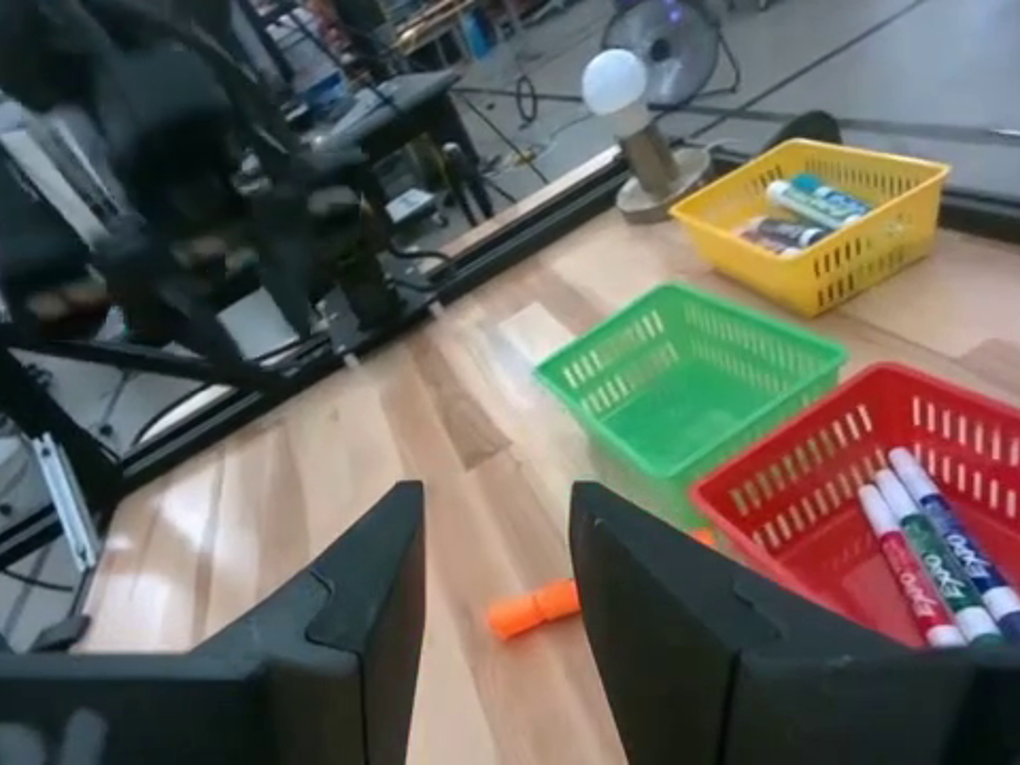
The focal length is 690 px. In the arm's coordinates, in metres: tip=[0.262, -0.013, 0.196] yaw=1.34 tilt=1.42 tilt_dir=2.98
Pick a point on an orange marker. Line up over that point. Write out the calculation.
Orange marker: at (534, 608)
Spot straight below the gripper: below the picture
Error right in the picture ≈ -0.049 m
Error up in the picture ≈ 0.162 m
Picture right, in the arm's axes = (cos(yaw), sin(yaw)) = (cos(1.34), sin(1.34)) = (0.229, 0.973)
Picture up, in the arm's axes = (-sin(yaw), cos(yaw)) = (-0.973, 0.229)
Move = error right * picture right + error up * picture up = -0.049 * (0.229, 0.973) + 0.162 * (-0.973, 0.229) = (-0.169, -0.011) m
New position = tip + move = (0.262, -0.013) + (-0.169, -0.011) = (0.093, -0.024) m
Length of the move = sqrt((-0.169)^2 + (-0.011)^2) = 0.169 m
Already lined up (within 0.02 m)? 0.169 >= 0.02, so no
